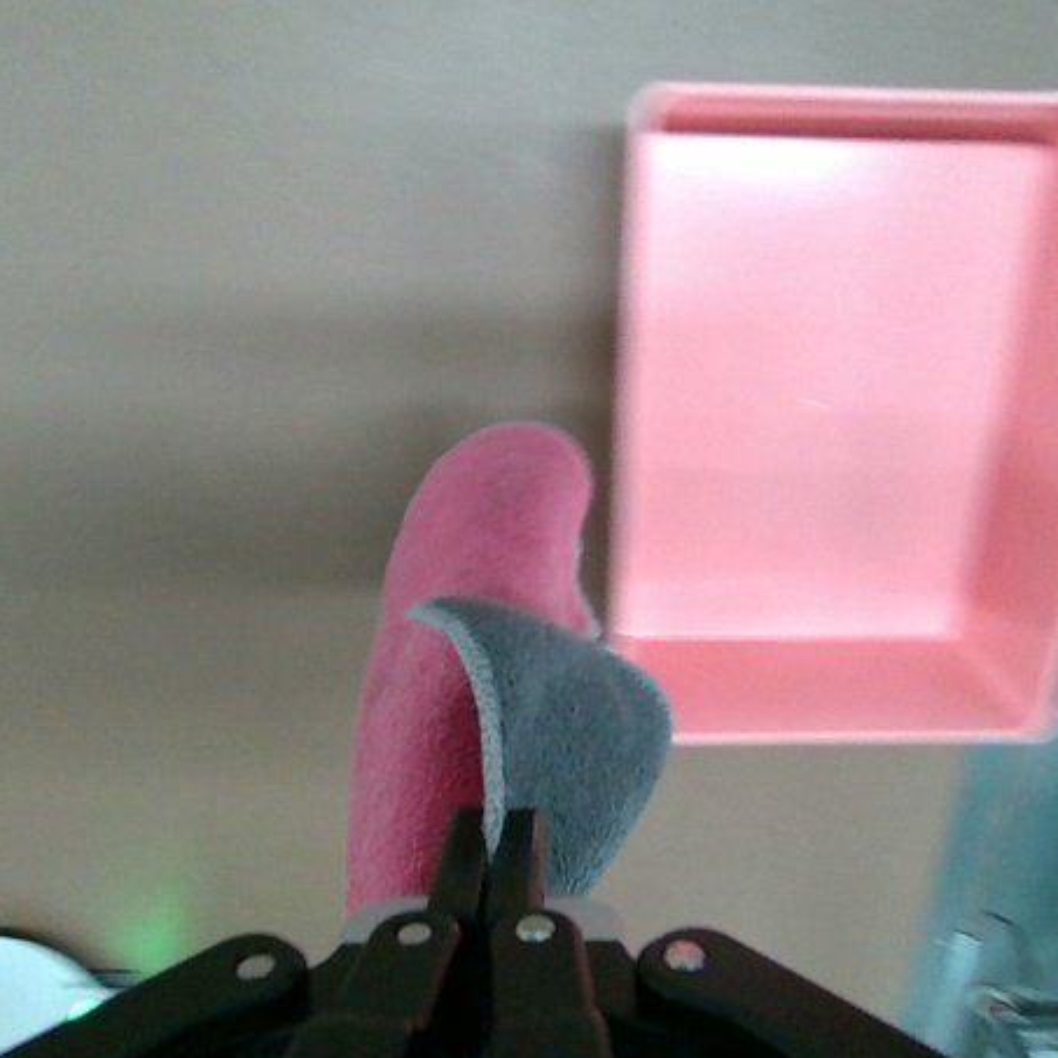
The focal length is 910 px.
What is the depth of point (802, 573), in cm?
56.4
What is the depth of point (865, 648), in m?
0.57
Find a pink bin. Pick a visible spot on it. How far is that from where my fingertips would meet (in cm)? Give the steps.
Where the fingertips would meet: at (499, 853), depth ≈ 16.4 cm
Pink bin: at (893, 297), depth ≈ 50.7 cm
Forward = object depth - fingertip depth = 50.7 - 16.4 = 34.3 cm
Right of the fingertips ≈ 19.9 cm
Down from the fingertips ≈ -18.7 cm
Total distance = √(forward² + right² + down²) = √(34.3² + 19.9² + (-18.7)²) = 43.8 cm
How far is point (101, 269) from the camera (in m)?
0.48
